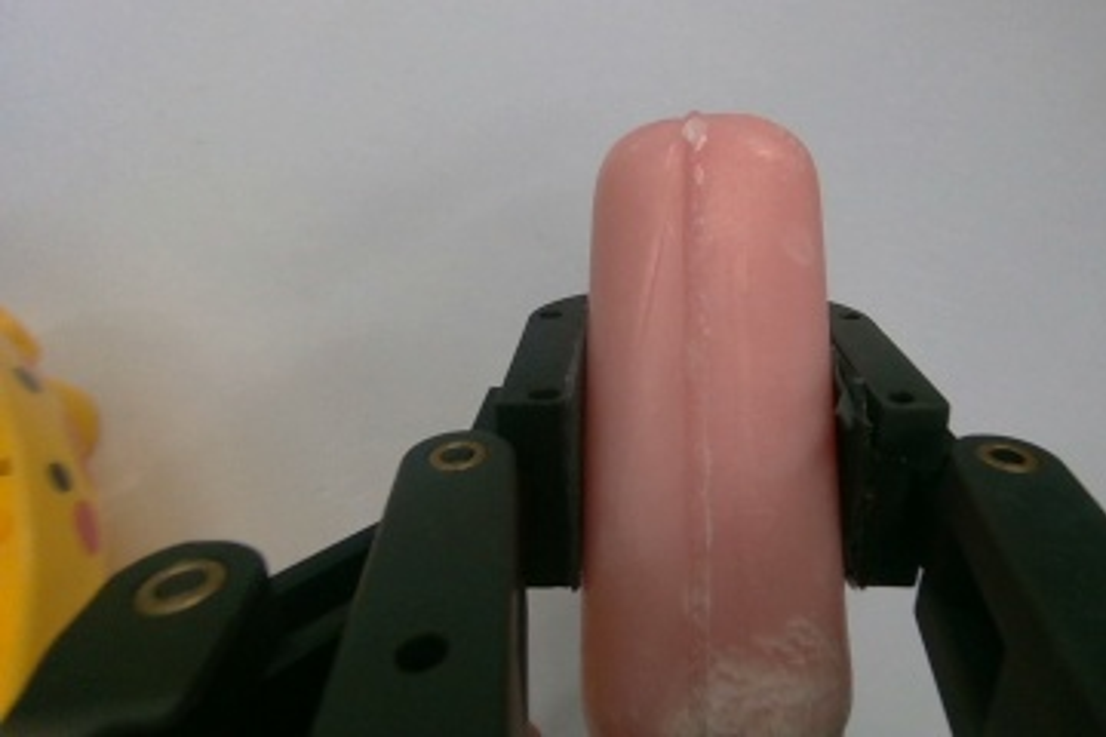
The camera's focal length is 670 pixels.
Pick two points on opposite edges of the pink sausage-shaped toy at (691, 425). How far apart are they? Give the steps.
Actual size ≈ 3.1 cm
Edges: (588, 425), (831, 425)
Apparent size = 831 - 588 = 243 px
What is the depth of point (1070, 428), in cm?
20.8
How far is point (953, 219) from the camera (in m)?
0.23
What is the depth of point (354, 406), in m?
0.18
